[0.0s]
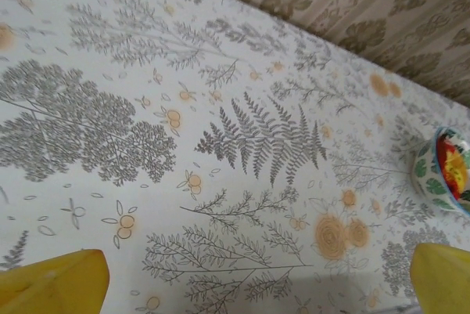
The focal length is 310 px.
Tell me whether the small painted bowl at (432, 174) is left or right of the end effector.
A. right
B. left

A. right

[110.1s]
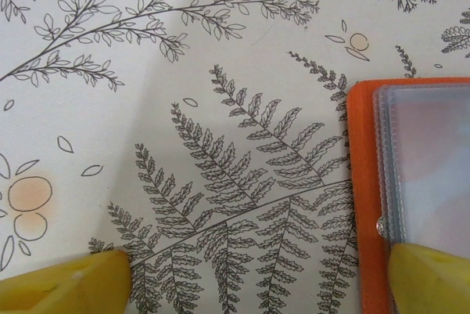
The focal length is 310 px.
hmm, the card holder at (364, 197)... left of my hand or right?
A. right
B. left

A. right

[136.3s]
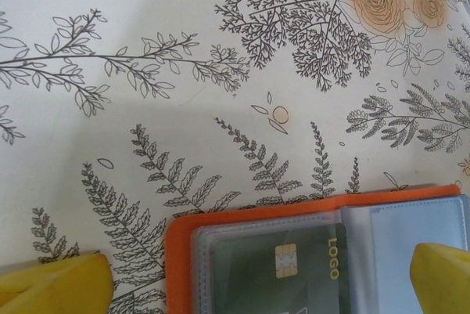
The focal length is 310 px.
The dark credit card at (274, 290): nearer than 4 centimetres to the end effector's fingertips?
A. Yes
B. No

A. Yes

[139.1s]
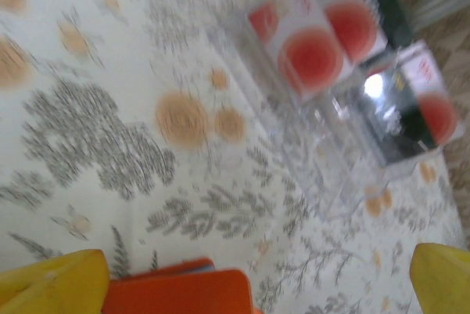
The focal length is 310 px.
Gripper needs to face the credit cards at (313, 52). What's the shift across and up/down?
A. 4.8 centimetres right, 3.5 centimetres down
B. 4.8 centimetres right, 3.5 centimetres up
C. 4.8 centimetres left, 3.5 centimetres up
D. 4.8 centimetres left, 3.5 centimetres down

B. 4.8 centimetres right, 3.5 centimetres up

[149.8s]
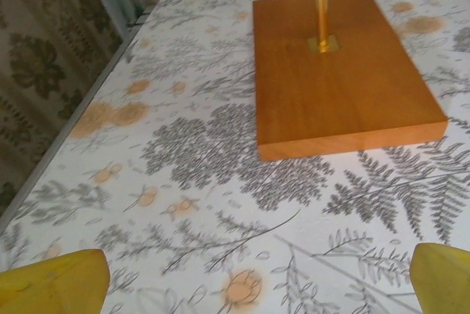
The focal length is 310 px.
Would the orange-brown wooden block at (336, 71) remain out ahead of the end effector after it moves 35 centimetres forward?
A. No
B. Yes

A. No

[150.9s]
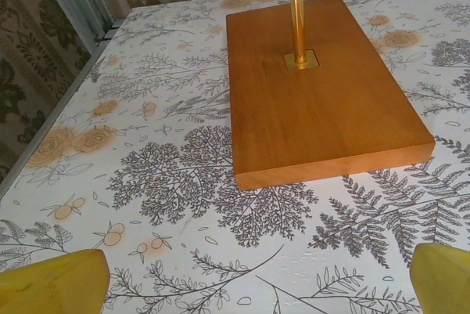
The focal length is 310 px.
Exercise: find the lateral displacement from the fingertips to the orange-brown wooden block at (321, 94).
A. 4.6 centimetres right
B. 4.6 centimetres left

A. 4.6 centimetres right

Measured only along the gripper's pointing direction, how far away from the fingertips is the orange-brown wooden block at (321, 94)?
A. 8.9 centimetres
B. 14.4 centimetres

B. 14.4 centimetres

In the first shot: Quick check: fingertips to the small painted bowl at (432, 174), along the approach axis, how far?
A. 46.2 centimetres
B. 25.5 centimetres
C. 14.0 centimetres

B. 25.5 centimetres

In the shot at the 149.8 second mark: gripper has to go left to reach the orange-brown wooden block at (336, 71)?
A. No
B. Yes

A. No

